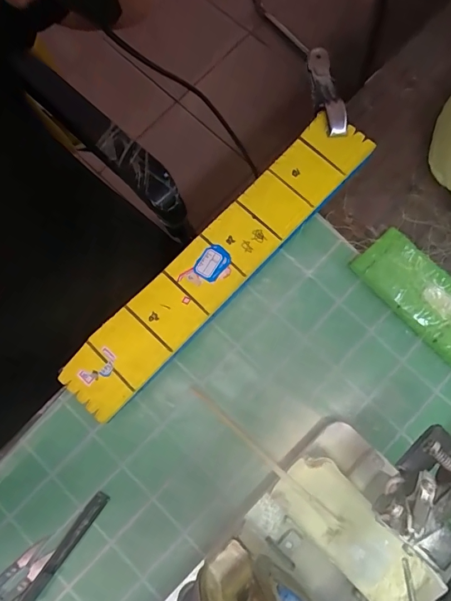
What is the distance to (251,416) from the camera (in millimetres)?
367

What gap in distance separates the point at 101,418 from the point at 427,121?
1.375 feet

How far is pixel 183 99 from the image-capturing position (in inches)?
47.53

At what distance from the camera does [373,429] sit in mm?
364

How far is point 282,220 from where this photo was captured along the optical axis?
0.373 m

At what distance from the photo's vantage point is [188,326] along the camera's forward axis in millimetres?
359

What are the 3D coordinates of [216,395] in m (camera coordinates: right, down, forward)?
(-0.008, 0.084, 0.371)

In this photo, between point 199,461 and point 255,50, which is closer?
point 199,461

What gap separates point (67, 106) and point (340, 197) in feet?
1.054

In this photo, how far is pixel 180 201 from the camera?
46.8cm

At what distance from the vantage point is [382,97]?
443 millimetres

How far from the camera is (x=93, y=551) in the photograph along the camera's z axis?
351 millimetres

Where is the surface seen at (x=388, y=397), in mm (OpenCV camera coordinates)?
(144, 86, 369)

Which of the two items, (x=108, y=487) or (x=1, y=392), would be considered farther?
(x=1, y=392)

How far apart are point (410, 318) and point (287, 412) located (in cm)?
13.7

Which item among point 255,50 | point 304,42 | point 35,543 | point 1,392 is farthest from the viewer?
point 255,50

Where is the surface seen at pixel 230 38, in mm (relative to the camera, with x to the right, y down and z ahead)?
(18, -897, 1435)

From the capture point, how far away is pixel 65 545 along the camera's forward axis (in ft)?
1.152

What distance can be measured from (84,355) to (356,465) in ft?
0.788

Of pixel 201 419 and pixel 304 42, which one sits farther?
pixel 304 42

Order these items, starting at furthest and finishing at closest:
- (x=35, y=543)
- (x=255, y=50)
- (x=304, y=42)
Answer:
1. (x=255, y=50)
2. (x=304, y=42)
3. (x=35, y=543)

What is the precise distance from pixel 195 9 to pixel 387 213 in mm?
1416

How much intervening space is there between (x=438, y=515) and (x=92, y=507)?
0.268 metres
